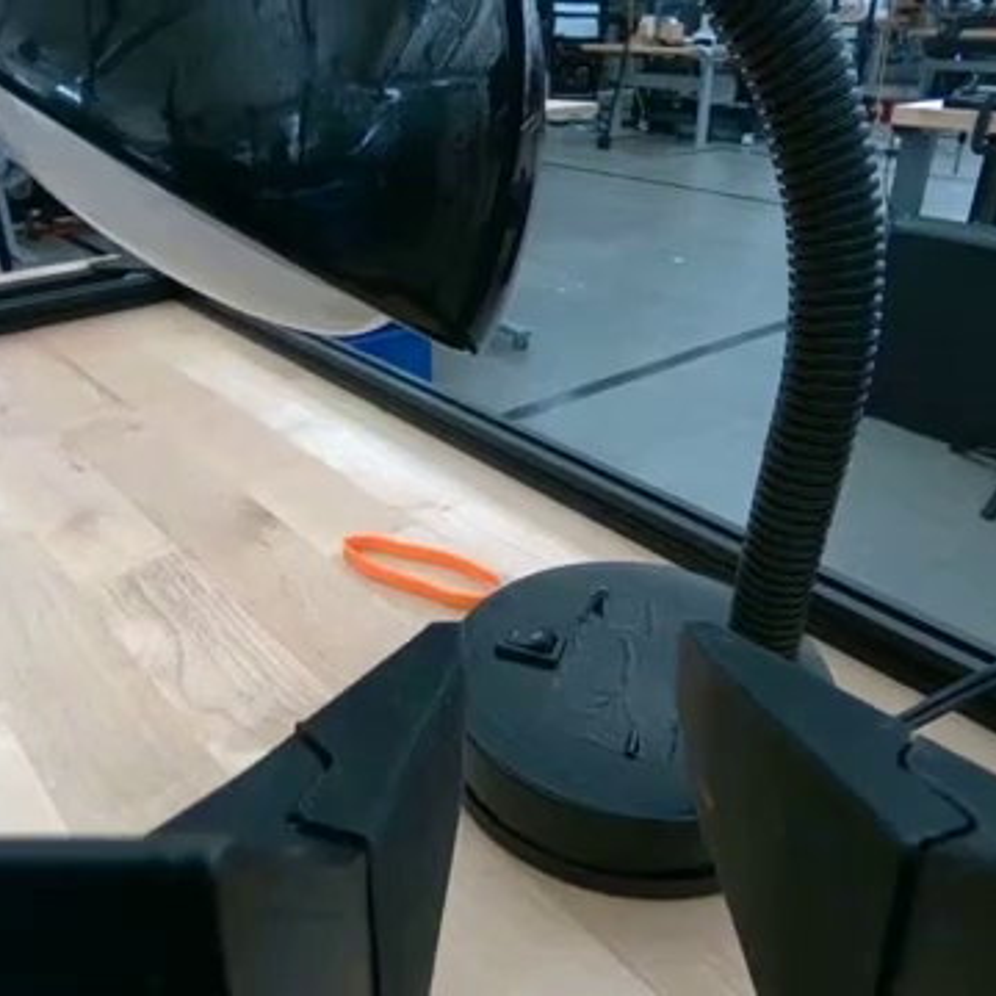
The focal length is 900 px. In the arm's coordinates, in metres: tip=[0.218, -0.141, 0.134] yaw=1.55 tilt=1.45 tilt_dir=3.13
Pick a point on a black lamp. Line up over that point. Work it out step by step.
Black lamp: pixel (289, 139)
Where the gripper would land: below the picture
Gap right in the picture ≈ -0.043 m
Gap up in the picture ≈ 0.074 m
Picture right, in the arm's axes = (cos(yaw), sin(yaw)) = (cos(1.55), sin(1.55)) = (0.021, 1.000)
Picture up, in the arm's axes = (-sin(yaw), cos(yaw)) = (-1.000, 0.021)
Move = gap right × picture right + gap up × picture up = -0.043 × (0.021, 1.000) + 0.074 × (-1.000, 0.021) = (-0.075, -0.041) m
Target = tip + move = (0.218, -0.141) + (-0.075, -0.041) = (0.143, -0.182) m
Distance to move = √((-0.075)² + (-0.041)²) = 0.085 m
Lined up to begin with (within 0.02 m)? 0.085 ≥ 0.02, so no
